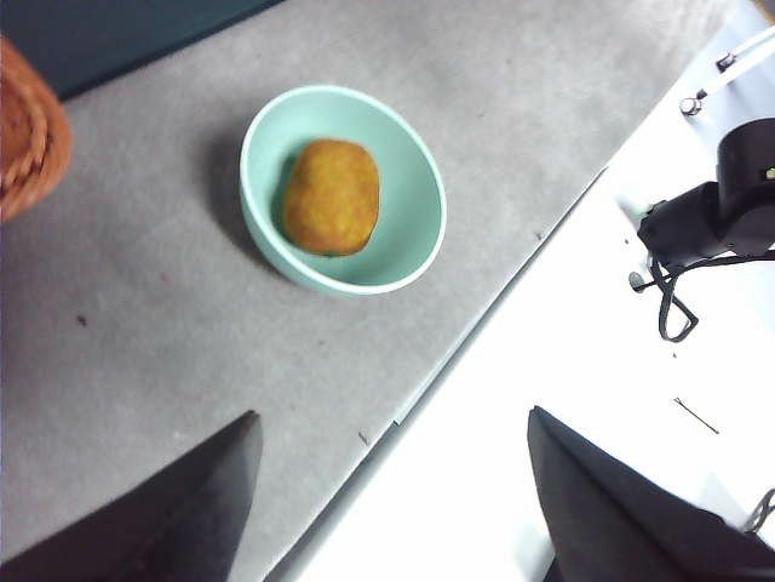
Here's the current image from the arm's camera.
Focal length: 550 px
How far do I shift left or right to line up with the orange-brown fruit at pixel (329,195) in metres?
0.04 left
In the approach direction, what's the distance between the fingertips and the orange-brown fruit at pixel (329,195) in metres?
0.20
How far must the fingertips go to be at the mint-teal bowl at pixel (406,237) in metres?
0.22
